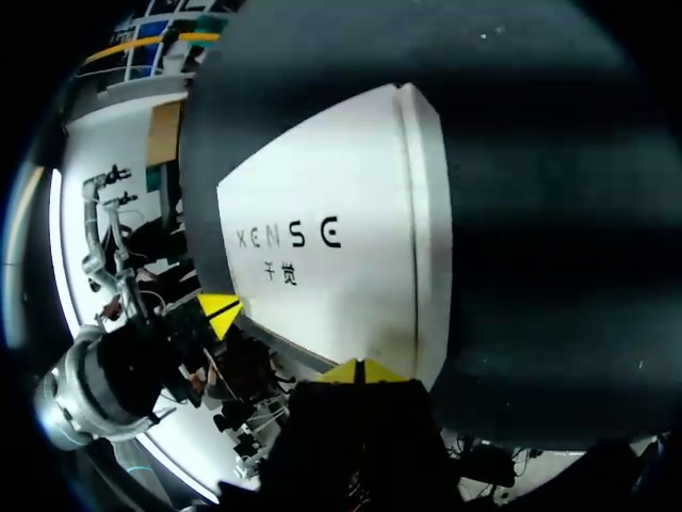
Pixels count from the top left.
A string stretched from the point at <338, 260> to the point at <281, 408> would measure 368 cm.
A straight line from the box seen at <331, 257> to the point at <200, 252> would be 51 cm long.
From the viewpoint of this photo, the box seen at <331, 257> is 11 cm away.
